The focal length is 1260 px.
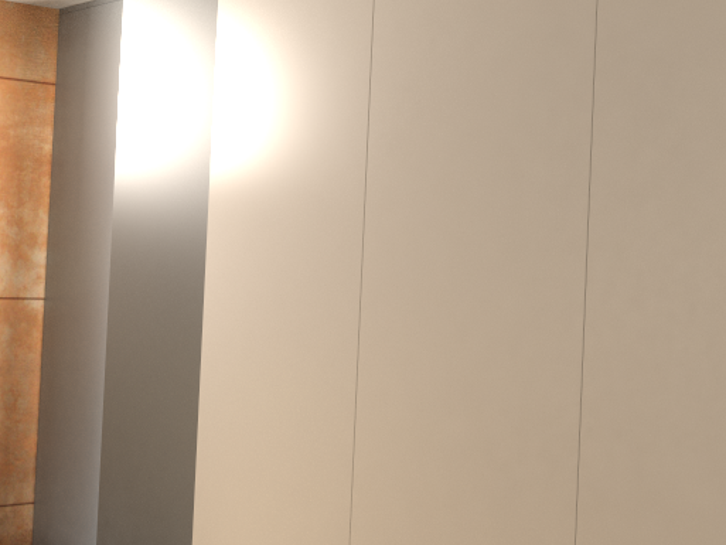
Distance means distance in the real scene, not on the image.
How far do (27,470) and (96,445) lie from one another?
0.58 meters

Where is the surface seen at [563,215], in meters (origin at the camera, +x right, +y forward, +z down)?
(0.48, 3.08, -0.14)

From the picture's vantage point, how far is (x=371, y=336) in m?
3.59

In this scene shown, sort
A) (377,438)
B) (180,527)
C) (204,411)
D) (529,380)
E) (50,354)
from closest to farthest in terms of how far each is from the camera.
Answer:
1. (529,380)
2. (377,438)
3. (204,411)
4. (180,527)
5. (50,354)

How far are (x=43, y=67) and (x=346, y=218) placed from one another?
7.93 feet

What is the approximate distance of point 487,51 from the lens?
10.8 ft

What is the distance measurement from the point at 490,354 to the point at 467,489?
36cm

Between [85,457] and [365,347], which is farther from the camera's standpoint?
[85,457]

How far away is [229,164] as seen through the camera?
413 cm

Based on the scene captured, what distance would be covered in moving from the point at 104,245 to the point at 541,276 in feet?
8.37

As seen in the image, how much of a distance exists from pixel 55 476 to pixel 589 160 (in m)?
3.27

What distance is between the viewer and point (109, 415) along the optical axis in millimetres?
4862

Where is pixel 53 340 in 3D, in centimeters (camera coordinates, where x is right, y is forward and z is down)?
(-137, 550, 30)

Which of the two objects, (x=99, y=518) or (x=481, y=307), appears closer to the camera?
(x=481, y=307)

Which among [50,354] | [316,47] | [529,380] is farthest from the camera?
[50,354]

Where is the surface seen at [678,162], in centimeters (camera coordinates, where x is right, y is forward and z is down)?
(70, 284, -25)

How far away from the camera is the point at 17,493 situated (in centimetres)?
554

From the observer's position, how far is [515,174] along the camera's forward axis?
3.20 meters

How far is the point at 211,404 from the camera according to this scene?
418 cm

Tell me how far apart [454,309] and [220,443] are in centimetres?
116

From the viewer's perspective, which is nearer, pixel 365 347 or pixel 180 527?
pixel 365 347

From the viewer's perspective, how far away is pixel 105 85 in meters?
5.21

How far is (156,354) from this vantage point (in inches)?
185
